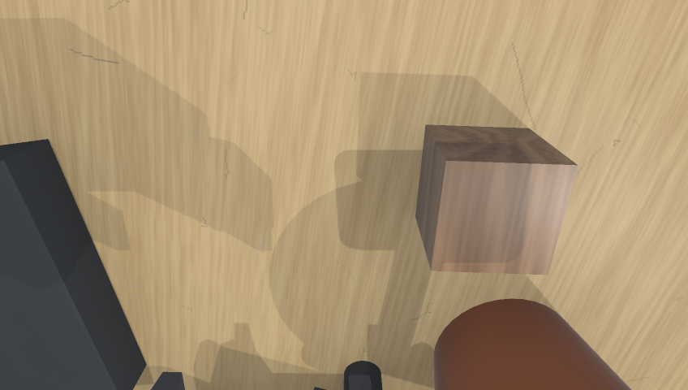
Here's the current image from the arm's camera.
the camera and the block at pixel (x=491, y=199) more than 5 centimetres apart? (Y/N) Y
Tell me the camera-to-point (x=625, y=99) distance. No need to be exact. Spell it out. Fifteen centimetres
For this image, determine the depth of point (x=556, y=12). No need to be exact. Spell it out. Fourteen centimetres
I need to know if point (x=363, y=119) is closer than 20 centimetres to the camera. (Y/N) Y
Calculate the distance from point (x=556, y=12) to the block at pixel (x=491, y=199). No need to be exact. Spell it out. Seven centimetres
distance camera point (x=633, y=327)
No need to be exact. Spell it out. Twenty centimetres
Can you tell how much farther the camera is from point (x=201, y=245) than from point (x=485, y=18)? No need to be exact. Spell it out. Four centimetres
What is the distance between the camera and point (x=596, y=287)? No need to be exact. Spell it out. Nineteen centimetres
